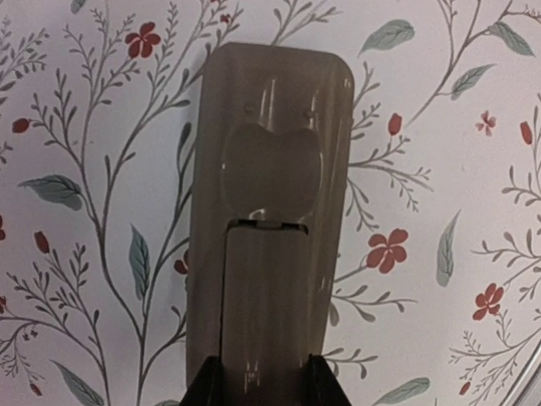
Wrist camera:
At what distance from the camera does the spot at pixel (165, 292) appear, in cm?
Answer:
approx. 12.4 centimeters
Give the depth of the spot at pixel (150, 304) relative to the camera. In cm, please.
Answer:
approx. 12.5 centimeters
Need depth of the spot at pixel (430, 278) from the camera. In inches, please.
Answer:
approx. 5.1 inches
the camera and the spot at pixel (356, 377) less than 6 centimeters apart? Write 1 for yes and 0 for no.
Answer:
0
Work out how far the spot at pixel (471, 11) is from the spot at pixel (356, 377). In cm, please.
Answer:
approx. 16.9 centimeters
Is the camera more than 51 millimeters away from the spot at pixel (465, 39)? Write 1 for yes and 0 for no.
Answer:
1
